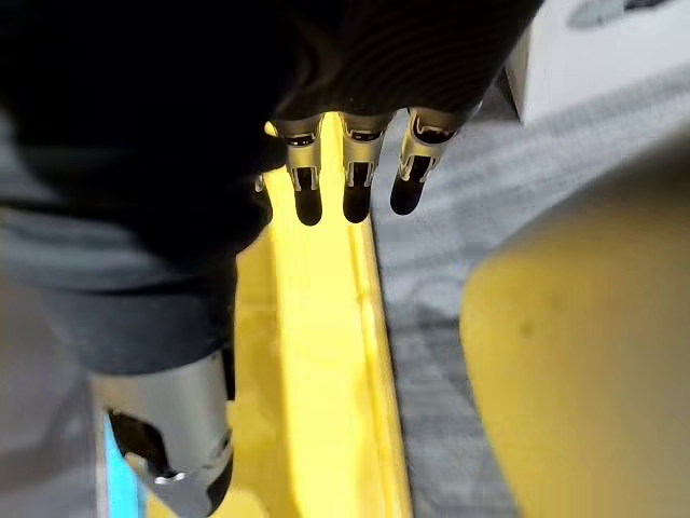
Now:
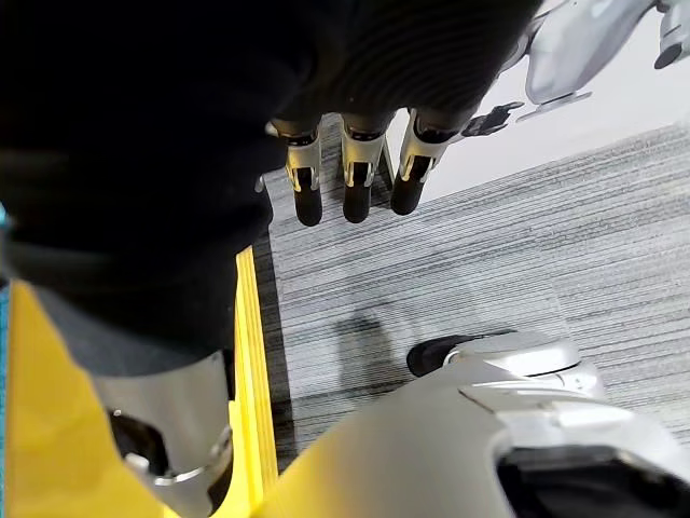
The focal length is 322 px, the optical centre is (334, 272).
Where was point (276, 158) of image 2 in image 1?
on the gripper
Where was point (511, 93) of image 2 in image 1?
out of view
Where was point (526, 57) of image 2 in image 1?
out of view
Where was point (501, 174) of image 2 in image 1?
[652, 72]
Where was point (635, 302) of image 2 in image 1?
out of view
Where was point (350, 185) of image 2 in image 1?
on the gripper
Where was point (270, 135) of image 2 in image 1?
on the gripper
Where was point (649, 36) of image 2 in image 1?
out of view
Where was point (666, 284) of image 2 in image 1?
out of view
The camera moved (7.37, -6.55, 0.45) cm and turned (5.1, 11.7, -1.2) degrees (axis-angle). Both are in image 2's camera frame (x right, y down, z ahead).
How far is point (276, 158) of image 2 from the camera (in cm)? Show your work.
Match in image 1: it moves with the camera, so can't triangulate
Depth by eye ≈ 6.0 cm
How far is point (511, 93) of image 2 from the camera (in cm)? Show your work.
Match in image 1: out of view, so can't triangulate
Depth by eye ≈ 35.8 cm
